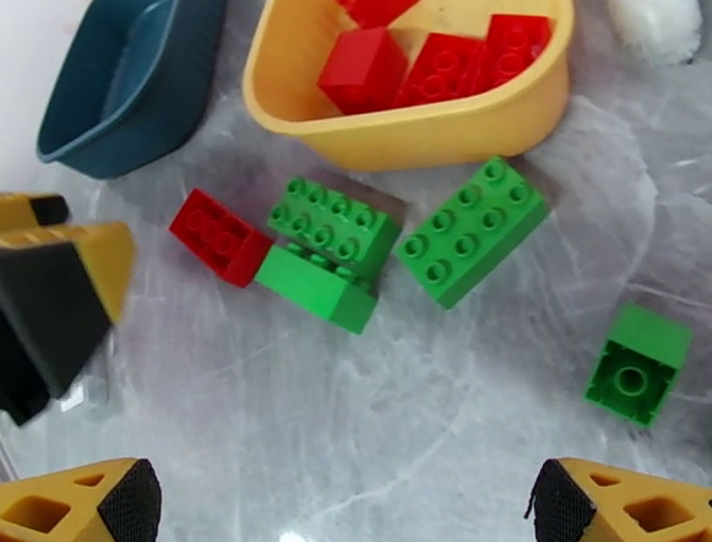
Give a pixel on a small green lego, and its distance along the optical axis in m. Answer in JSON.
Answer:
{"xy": [639, 363], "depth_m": 0.165}

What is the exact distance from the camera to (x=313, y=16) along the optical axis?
28.7cm

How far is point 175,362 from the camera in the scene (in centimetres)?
29.5

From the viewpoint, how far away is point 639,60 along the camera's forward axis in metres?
0.217

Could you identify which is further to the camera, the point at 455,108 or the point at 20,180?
the point at 20,180

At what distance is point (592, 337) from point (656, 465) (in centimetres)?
6.2

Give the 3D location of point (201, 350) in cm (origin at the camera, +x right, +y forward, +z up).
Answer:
(-8.9, 28.9, -4.7)

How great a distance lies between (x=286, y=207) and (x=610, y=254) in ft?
0.523

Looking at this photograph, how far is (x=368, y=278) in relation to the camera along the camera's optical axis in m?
0.246

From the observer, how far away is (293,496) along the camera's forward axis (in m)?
0.235

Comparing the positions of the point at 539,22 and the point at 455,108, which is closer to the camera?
the point at 455,108

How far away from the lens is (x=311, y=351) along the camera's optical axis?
10.06 inches

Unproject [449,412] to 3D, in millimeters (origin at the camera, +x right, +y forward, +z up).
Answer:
(40, 215, -61)

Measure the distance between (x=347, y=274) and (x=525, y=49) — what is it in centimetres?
13.6

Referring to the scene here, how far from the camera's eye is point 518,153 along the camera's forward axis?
0.227 meters

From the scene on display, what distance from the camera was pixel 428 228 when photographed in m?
0.225

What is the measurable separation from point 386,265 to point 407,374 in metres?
0.054
